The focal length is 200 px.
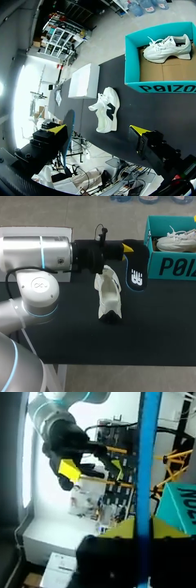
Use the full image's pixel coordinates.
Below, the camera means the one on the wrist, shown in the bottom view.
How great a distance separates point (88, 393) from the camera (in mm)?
496

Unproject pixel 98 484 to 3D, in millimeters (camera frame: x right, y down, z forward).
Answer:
(0, -92, 3261)

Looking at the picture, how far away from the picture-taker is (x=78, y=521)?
12.954 feet

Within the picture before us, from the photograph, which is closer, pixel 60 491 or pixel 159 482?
pixel 159 482

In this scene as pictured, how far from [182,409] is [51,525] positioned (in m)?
3.317

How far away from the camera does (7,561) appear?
3.429 m

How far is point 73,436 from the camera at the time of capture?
390 mm

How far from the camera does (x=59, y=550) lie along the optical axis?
3.581 metres

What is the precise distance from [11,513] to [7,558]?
2.985 feet

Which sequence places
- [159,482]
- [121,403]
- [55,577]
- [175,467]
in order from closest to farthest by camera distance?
[175,467] → [121,403] → [55,577] → [159,482]

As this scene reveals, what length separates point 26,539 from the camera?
11.799 feet

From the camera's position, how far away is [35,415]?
0.479m

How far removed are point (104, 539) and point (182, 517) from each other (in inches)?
17.49

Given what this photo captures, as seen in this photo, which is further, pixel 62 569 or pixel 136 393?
pixel 62 569

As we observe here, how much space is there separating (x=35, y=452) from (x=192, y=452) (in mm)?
3128

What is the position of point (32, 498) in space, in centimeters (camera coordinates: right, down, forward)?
(-135.0, 21.6, 391.8)

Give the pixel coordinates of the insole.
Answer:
(155,406)

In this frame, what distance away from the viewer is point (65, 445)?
37.8 cm
